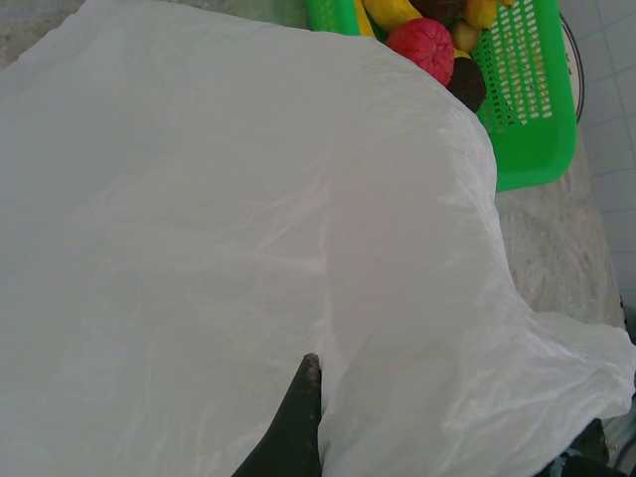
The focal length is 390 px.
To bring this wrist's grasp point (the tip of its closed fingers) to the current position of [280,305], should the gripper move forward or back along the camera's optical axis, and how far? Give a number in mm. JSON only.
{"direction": "forward", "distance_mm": 177}

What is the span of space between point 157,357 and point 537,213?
18.81 inches

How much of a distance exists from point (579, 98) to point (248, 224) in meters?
0.517

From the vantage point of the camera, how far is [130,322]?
10.19 inches

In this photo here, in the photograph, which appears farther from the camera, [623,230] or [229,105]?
[623,230]

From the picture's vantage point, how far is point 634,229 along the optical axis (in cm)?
61.5

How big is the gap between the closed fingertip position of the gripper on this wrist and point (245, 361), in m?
0.181

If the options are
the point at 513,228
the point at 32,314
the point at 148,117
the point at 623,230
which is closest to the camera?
the point at 32,314

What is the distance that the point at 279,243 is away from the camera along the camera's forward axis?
0.276 meters

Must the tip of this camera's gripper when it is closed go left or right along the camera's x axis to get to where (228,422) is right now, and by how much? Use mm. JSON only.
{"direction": "left", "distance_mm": 58}

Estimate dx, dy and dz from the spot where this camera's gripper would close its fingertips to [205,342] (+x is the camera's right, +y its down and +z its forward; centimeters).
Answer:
(-7.7, 3.7, 16.9)

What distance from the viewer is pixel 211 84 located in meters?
0.279

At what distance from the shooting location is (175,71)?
0.279 meters

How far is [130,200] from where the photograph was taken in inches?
10.37

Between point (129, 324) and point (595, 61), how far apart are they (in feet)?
2.412

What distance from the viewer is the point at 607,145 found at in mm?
614

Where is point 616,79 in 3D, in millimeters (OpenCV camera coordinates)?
(454, -243, 583)

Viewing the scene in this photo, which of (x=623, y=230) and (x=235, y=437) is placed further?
(x=623, y=230)

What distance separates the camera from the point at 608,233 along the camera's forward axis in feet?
2.116

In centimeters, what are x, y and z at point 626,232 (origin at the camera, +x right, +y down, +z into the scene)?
(50.2, -1.4, 62.4)

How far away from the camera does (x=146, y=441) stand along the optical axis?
0.789 feet

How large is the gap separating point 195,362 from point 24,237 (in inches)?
5.20

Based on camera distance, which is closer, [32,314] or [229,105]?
[32,314]

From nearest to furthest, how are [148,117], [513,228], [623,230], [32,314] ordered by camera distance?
[32,314]
[148,117]
[513,228]
[623,230]

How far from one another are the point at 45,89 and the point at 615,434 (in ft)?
2.563

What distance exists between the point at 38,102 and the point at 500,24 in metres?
0.427

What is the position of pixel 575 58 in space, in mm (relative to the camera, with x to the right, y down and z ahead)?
(361, -254, 537)
